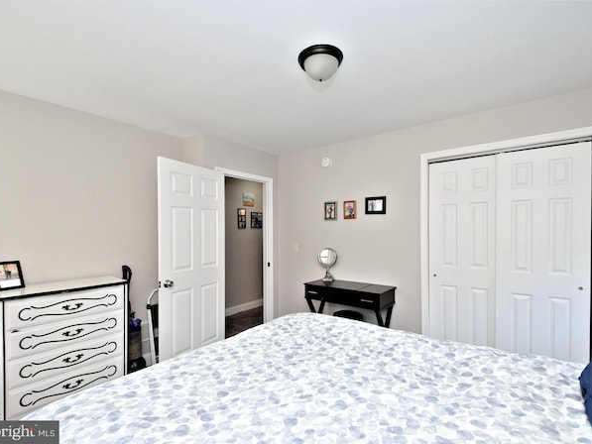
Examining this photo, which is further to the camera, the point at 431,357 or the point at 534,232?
the point at 534,232

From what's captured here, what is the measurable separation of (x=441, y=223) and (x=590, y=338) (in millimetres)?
1416

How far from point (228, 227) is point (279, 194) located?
3.44 feet

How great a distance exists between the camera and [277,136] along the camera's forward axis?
3.42m

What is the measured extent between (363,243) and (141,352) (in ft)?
8.39

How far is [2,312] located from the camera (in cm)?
201

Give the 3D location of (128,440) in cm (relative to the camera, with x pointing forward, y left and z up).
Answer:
(94, 51, -67)

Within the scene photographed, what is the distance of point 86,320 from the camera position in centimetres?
238

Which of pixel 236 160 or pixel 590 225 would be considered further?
pixel 236 160

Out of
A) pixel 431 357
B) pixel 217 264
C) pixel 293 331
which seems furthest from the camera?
pixel 217 264

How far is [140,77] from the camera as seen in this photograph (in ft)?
7.05

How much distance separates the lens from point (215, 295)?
130 inches

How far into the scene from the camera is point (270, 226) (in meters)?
4.15

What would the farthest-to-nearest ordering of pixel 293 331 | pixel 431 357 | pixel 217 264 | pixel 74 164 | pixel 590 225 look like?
pixel 217 264
pixel 74 164
pixel 590 225
pixel 293 331
pixel 431 357

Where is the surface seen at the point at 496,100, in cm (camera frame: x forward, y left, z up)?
(246, -168, 102)

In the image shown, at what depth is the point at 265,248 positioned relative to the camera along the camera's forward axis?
13.7 ft

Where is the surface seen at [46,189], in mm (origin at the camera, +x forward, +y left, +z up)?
(2546, 2066, 266)

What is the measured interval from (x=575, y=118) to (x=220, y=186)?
325 centimetres

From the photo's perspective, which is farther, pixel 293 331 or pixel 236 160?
pixel 236 160

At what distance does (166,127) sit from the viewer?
124 inches

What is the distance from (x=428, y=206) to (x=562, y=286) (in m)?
1.26

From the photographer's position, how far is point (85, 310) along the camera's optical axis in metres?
2.37

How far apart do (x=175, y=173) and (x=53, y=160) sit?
948 mm
